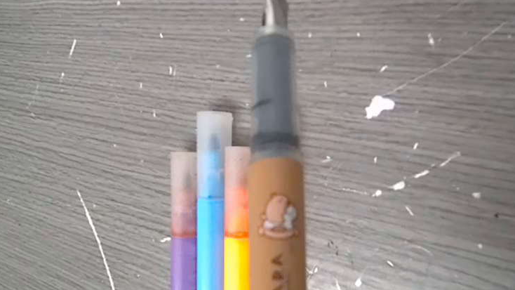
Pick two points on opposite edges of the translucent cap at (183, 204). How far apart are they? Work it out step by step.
True span ≈ 3.6 cm
Endpoints: (183, 152), (183, 236)
Span in pixels = 236 − 152 = 84 px
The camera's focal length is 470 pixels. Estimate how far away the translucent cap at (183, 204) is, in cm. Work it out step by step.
Distance from the camera = focal length × true span / span in pixels = 470 × 3.6 / 84 = 20.1 cm
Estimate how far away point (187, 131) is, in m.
0.23
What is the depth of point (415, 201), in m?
0.17
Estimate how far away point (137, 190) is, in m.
0.25
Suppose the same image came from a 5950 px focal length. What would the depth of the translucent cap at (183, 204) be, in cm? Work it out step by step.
Distance from the camera = focal length × true span / span in pixels = 5950 × 3.6 / 84 = 255.0 cm
